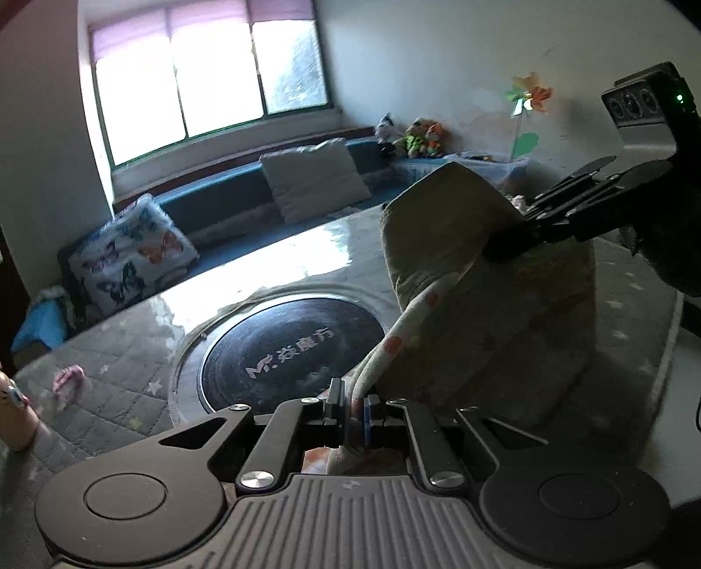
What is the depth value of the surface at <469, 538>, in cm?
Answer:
4.1 cm
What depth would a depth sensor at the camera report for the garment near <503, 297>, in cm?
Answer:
20.5 cm
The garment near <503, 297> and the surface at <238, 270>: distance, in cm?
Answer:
50.7 cm
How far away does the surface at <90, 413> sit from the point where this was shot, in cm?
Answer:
30.5 cm
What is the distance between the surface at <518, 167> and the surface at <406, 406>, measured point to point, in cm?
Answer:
173.5 cm
